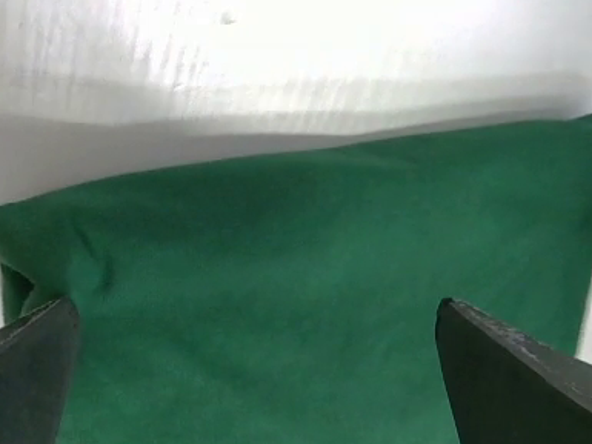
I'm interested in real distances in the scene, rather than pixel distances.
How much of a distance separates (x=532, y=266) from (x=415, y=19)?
0.127 metres

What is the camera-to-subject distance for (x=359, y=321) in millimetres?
231

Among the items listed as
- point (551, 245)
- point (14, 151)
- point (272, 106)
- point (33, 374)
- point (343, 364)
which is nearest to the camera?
point (33, 374)

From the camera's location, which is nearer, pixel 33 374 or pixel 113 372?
pixel 33 374

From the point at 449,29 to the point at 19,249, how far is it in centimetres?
16.4

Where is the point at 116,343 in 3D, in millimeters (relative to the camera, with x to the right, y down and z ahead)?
(-55, 37, 178)

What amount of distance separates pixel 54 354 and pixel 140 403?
0.072m

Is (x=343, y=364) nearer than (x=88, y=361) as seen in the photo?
No

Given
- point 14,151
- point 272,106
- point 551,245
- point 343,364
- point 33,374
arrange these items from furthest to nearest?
point 551,245 → point 343,364 → point 272,106 → point 14,151 → point 33,374

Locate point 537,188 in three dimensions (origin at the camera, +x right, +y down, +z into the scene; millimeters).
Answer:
(100, -14, 255)

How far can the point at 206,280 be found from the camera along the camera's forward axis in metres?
0.183

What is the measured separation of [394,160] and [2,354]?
15.0 centimetres

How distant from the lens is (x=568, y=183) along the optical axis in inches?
10.39

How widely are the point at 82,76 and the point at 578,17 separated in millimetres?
199

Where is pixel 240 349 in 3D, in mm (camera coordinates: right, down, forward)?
(-20, 44, 204)

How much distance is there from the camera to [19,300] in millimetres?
169

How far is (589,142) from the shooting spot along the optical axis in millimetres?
263

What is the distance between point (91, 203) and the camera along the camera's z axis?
163 millimetres

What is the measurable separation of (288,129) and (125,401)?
4.14 inches

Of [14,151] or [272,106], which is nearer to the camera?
[14,151]

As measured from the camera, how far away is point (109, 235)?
0.163m

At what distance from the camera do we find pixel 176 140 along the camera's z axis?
0.611ft

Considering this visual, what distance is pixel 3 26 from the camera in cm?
15.0
